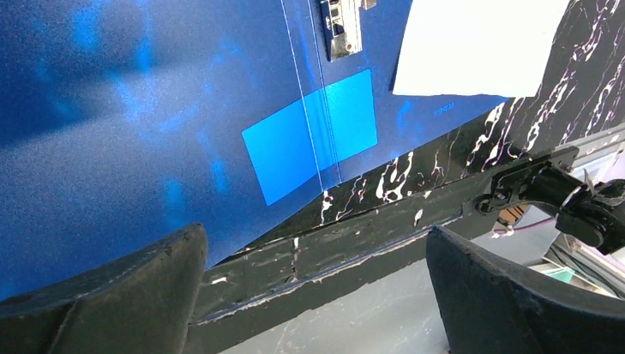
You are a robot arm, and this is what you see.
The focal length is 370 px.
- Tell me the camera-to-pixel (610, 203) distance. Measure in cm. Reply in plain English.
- It's roughly 43.9 cm from the lens.
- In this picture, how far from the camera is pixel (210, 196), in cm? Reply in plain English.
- It's 27.1 cm away.
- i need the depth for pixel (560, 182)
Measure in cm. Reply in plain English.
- I'd say 49.5 cm.
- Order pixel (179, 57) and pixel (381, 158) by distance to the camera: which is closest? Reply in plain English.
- Pixel (179, 57) sits closer.
